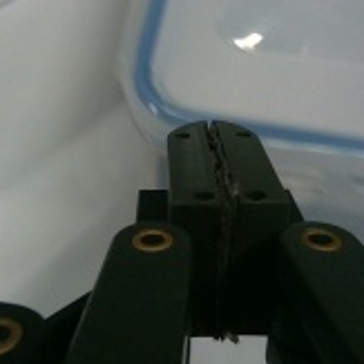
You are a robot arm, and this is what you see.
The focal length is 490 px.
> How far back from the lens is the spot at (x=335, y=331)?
roughly 5.9cm
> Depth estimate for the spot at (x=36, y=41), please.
roughly 20.6cm
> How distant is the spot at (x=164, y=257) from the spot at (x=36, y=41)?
roughly 16.6cm
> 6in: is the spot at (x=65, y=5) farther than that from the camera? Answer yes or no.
yes
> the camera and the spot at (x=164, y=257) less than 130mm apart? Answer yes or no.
yes
